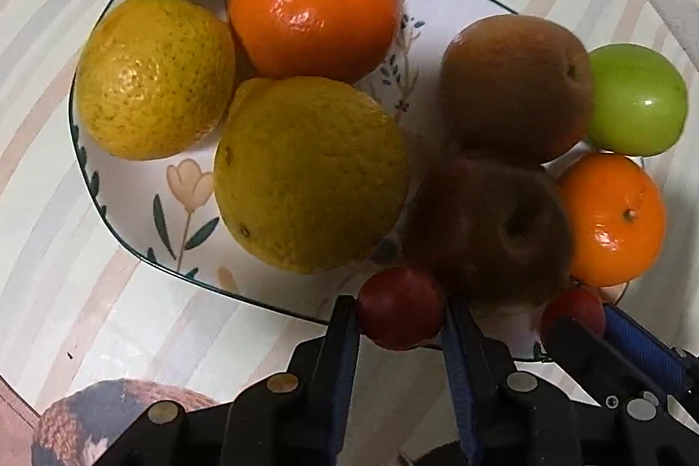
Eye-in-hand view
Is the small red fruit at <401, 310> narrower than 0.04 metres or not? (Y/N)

Y

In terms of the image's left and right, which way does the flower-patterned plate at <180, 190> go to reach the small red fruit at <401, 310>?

right

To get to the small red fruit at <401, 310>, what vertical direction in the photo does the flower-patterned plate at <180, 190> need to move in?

down

